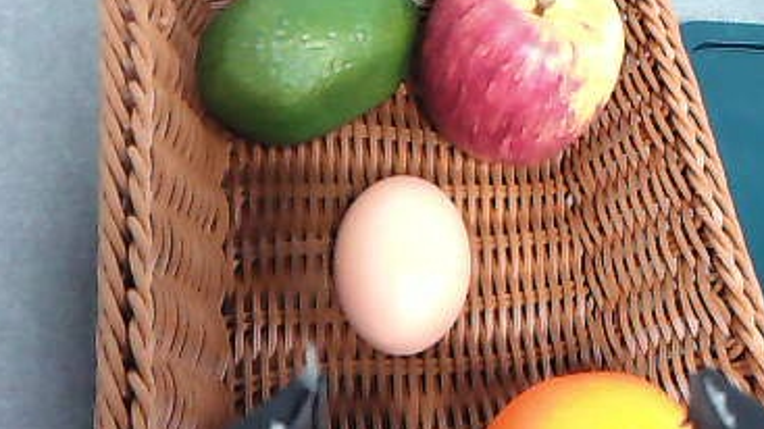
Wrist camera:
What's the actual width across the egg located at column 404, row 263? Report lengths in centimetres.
about 4.4 cm
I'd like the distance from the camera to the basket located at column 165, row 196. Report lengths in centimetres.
about 27.2 cm
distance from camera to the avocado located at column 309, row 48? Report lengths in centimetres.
about 30.1 cm
